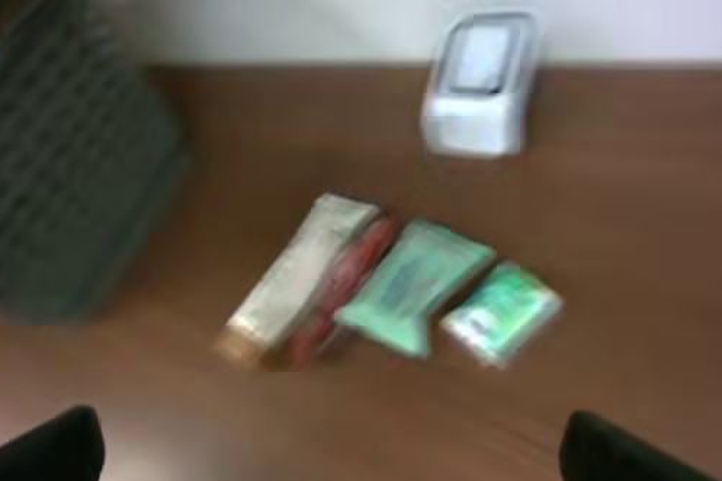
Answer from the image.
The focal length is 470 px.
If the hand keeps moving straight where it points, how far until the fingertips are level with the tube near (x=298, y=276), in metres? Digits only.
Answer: 0.377
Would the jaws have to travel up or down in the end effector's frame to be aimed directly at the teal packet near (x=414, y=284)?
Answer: down
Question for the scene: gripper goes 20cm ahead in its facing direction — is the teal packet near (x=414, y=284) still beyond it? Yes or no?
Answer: yes
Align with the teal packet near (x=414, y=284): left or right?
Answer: right
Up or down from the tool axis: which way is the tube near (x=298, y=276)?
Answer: down
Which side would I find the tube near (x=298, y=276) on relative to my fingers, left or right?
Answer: left
